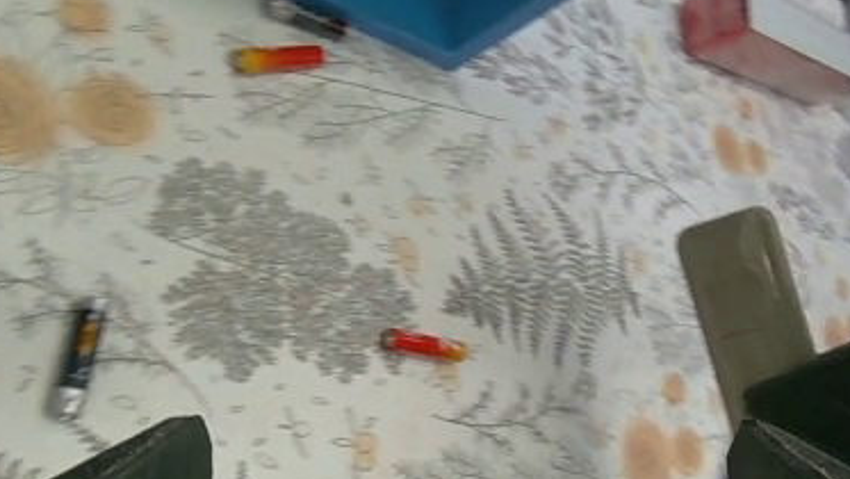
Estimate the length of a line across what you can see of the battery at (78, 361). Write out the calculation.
Actual size ≈ 4.2 cm
Edges: (63, 418), (95, 299)
Size in pixels = √((95 − 63)² + (418 − 299)²) = 123 px
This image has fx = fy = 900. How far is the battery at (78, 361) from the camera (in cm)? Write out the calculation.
Depth = focal length × actual size ÷ size in pixels = 900 × 4.2 ÷ 123 = 30.7 cm
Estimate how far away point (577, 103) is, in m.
0.538
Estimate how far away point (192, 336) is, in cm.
33.9
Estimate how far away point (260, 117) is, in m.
0.381
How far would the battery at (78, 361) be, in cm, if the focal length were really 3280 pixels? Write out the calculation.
Depth = focal length × actual size ÷ size in pixels = 3280 × 4.2 ÷ 123 = 112.0 cm
